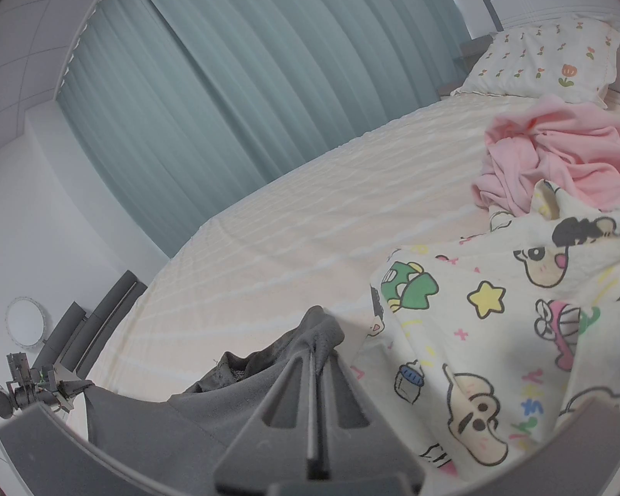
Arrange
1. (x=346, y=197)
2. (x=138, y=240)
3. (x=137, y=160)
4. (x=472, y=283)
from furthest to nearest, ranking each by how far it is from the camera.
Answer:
(x=138, y=240)
(x=137, y=160)
(x=346, y=197)
(x=472, y=283)

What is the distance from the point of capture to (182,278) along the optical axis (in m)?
0.605

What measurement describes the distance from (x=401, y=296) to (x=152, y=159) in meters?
2.120

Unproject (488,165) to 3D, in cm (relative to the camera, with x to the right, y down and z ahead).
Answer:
(19.0, -8.7, 15.8)

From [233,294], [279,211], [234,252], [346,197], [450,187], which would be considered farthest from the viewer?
[279,211]

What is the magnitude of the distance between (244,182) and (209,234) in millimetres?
722

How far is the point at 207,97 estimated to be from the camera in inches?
42.49

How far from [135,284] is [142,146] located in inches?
54.42

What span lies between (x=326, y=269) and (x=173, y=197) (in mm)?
1999

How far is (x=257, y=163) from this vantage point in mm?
1350

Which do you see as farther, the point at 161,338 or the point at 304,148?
the point at 304,148

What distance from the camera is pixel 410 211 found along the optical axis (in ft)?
0.824

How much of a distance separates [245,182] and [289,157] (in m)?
0.414

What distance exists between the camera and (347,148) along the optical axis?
0.749 meters

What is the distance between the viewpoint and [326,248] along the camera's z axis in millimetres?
291

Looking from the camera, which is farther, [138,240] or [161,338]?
[138,240]

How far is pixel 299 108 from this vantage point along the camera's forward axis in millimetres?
1085

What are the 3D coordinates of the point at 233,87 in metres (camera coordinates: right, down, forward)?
(-0.500, -1.040, 1.033)

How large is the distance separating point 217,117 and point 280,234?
1.293m

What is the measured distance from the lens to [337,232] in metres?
0.307

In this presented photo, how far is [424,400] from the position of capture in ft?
0.284

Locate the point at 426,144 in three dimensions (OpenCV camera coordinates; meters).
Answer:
(0.270, -0.240, 0.390)

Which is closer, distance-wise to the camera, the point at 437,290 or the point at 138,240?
the point at 437,290
